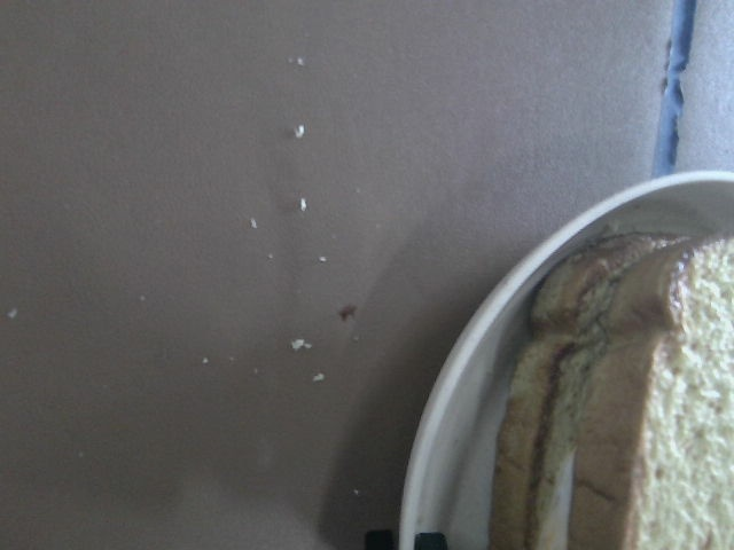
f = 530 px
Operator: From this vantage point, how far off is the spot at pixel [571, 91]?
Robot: approximately 6.7 in
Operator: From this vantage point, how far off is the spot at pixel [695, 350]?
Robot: approximately 5.0 in
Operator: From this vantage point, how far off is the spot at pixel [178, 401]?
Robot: approximately 5.4 in
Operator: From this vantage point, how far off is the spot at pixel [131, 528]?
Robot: approximately 5.4 in
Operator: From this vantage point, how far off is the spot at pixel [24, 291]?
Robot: approximately 4.9 in
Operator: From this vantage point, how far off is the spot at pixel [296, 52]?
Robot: approximately 5.5 in
